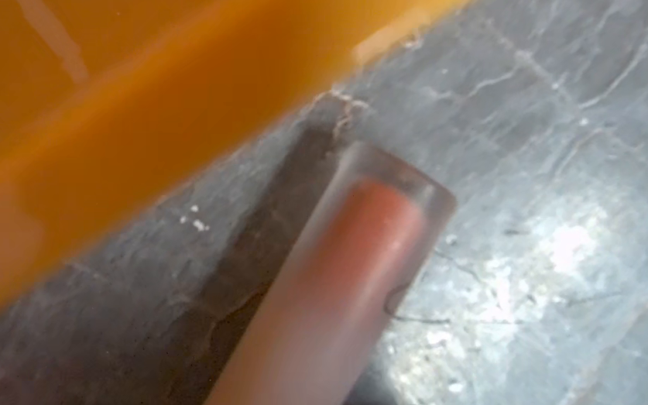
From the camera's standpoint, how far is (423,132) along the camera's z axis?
0.314ft

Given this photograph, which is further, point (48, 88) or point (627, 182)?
point (627, 182)

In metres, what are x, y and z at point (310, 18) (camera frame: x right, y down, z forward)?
(-0.003, -0.028, 0.084)

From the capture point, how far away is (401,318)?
0.100 meters

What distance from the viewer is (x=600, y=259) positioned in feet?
0.344

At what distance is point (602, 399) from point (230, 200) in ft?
0.251

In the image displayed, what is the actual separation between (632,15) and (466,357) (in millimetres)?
63

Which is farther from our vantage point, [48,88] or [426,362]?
[426,362]

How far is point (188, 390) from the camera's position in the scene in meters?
0.094

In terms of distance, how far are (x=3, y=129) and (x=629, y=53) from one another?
10.8 cm

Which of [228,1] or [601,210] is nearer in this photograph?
[228,1]

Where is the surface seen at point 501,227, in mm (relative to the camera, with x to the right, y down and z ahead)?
(30, 4, 101)

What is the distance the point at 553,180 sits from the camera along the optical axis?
0.101 metres

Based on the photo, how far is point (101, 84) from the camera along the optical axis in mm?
81

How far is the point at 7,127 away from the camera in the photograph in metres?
0.079

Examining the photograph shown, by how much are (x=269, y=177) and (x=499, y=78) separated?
43 millimetres

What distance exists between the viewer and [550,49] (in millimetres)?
98
